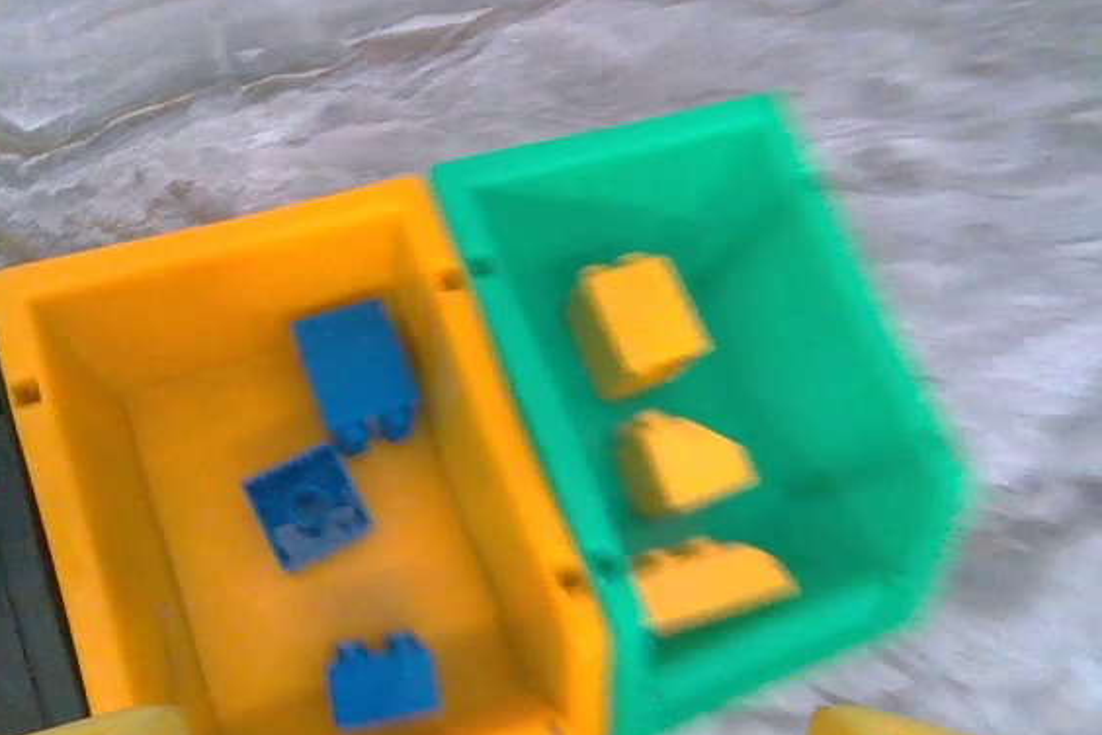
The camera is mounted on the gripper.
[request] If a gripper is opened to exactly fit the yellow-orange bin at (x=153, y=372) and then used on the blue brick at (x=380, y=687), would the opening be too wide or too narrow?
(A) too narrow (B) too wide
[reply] (B) too wide
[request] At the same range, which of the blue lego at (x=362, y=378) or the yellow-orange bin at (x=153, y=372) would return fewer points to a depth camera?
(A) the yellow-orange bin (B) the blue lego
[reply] (B) the blue lego
